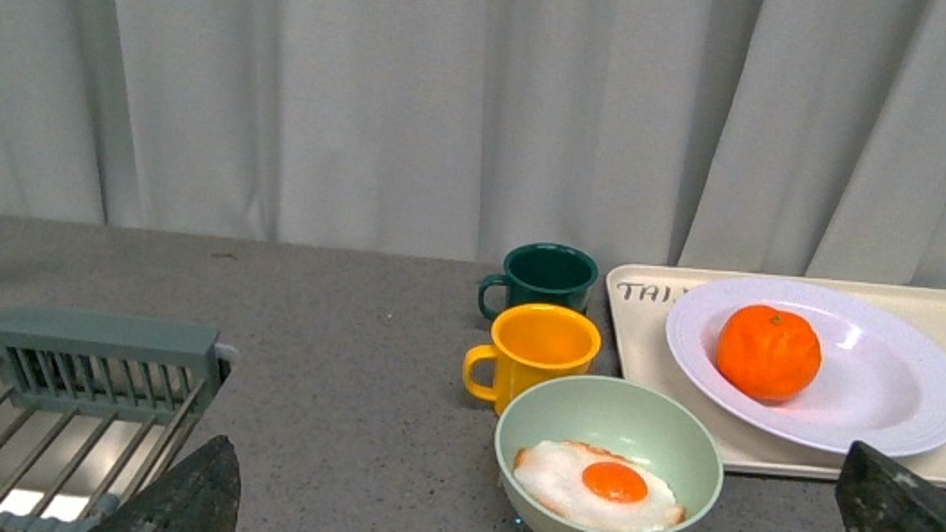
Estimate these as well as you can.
1. Give me the width of the orange at (768,356), please.
about 0.073 metres
2. From where this photo was taken, how far away is the fried egg?
about 0.438 metres
3. From the camera's point of view, is the pale green bowl or the dark green mug farther away?
the dark green mug
4. please estimate depth for the orange at (768,356)
about 0.524 metres
